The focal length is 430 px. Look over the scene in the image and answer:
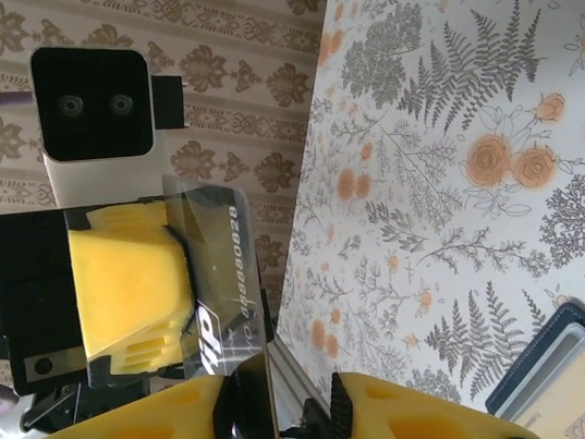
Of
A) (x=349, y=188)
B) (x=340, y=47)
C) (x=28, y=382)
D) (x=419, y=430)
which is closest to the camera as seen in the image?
(x=419, y=430)

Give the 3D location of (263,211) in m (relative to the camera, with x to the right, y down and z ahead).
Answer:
(-0.050, -0.013, 0.721)

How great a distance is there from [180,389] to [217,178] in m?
0.62

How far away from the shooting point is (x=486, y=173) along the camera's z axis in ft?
1.09

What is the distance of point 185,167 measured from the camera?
658 mm

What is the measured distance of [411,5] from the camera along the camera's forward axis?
433 mm

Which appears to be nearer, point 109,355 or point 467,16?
point 109,355

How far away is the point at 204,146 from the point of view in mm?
663

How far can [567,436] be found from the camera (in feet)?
0.81

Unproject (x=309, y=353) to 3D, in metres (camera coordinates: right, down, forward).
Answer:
(0.024, 0.186, 0.587)

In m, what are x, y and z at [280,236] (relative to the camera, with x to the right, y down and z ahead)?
(-0.022, 0.031, 0.742)

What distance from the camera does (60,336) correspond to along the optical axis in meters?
0.15

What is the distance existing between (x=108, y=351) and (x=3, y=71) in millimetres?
593

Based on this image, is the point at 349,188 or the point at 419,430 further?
the point at 349,188

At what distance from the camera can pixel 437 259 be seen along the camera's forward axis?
374 mm

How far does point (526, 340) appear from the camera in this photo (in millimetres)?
288

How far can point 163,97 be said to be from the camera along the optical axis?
0.566 feet

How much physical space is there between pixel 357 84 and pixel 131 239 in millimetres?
463

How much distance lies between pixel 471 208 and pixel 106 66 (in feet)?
0.94

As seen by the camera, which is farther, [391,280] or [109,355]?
[391,280]

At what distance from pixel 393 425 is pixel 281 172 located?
25.99 inches

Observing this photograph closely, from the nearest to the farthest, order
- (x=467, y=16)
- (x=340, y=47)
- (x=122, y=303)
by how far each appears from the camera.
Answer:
1. (x=122, y=303)
2. (x=467, y=16)
3. (x=340, y=47)

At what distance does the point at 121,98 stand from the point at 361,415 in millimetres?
142
